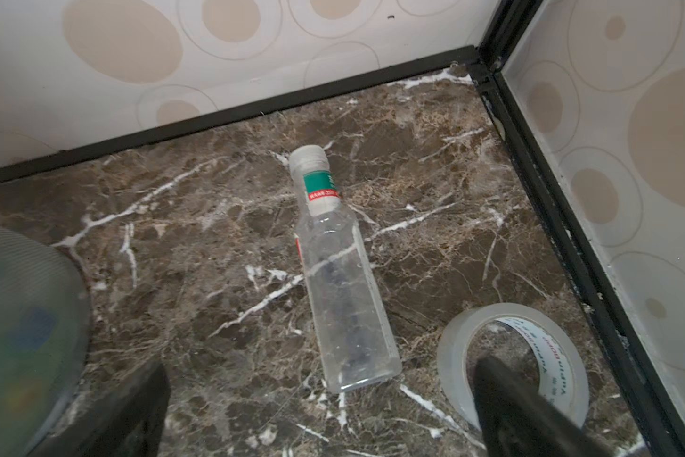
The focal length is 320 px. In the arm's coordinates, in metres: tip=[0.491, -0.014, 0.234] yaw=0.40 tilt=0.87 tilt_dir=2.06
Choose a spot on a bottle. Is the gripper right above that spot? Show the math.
Bottle: pixel (360, 356)
Spot straight below the gripper: (338, 354)
Offset right in the image ≈ 0.016 m
Offset up in the image ≈ -0.001 m
Image right, in the arm's axes = (cos(yaw), sin(yaw)) = (cos(0.40), sin(0.40)) = (0.921, 0.389)
Image up, in the arm's axes = (-sin(yaw), cos(yaw)) = (-0.389, 0.921)
Move = offset right × image right + offset up × image up = 0.016 × (0.921, 0.389) + (-0.001) × (-0.389, 0.921) = (0.015, 0.005) m
New position = tip + move = (0.491, -0.014) + (0.015, 0.005) = (0.506, -0.009) m
Distance to move = √(0.015² + 0.005²) = 0.016 m
Lined up (within 0.02 m)? 0.016 < 0.02, so yes
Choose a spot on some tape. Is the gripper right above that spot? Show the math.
Tape: pixel (564, 378)
Spot straight below the gripper: (338, 354)
Offset right in the image ≈ 0.171 m
Offset up in the image ≈ -0.016 m
Image right, in the arm's axes = (cos(yaw), sin(yaw)) = (cos(0.40), sin(0.40)) = (0.921, 0.389)
Image up, in the arm's axes = (-sin(yaw), cos(yaw)) = (-0.389, 0.921)
Move = offset right × image right + offset up × image up = 0.171 × (0.921, 0.389) + (-0.016) × (-0.389, 0.921) = (0.164, 0.052) m
New position = tip + move = (0.491, -0.014) + (0.164, 0.052) = (0.655, 0.038) m
Distance to move = √(0.164² + 0.052²) = 0.172 m
Lined up (within 0.02 m)? 0.172 ≥ 0.02, so no
